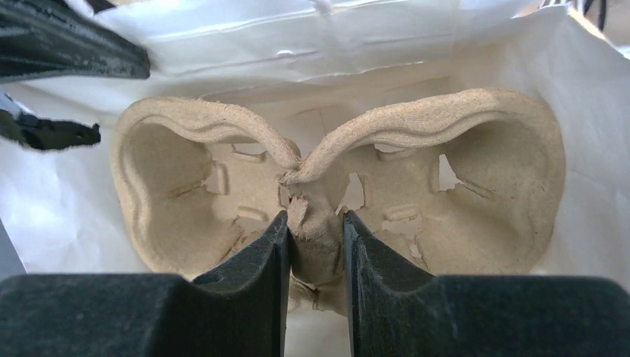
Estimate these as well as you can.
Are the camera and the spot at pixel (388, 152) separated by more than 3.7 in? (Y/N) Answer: Y
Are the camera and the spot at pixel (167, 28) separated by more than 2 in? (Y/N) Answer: Y
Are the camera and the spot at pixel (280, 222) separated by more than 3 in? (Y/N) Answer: Y
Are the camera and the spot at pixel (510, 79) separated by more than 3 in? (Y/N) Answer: Y
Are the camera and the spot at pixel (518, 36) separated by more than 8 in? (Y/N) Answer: N
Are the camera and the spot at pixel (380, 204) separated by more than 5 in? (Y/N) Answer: Y
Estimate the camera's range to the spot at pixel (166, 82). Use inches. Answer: 5.8 in
